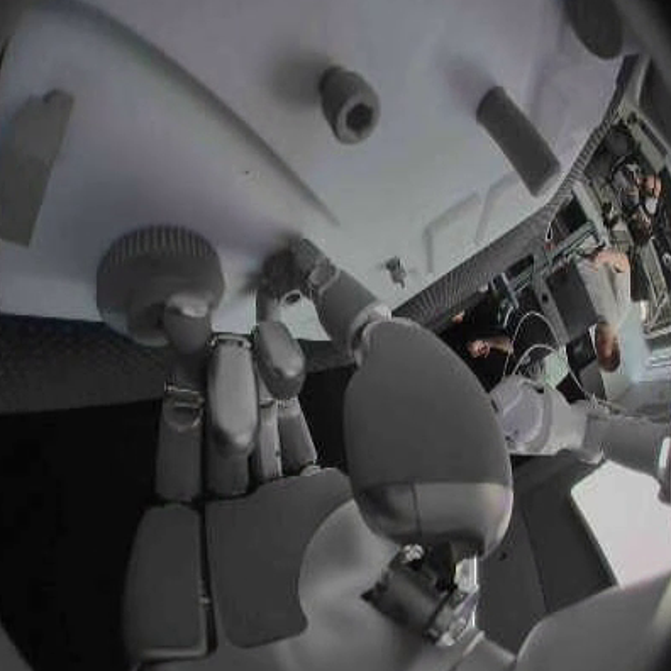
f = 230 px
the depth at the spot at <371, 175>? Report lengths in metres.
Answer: Roughly 0.084 metres
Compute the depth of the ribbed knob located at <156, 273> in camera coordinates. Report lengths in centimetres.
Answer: Roughly 7.0 centimetres
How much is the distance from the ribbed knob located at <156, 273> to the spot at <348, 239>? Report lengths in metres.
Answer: Roughly 0.107 metres
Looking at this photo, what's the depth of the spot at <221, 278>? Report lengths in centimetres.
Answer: Roughly 9.1 centimetres
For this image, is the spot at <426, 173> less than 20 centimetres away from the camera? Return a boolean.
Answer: True
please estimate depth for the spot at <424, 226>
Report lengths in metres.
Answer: Roughly 0.165 metres
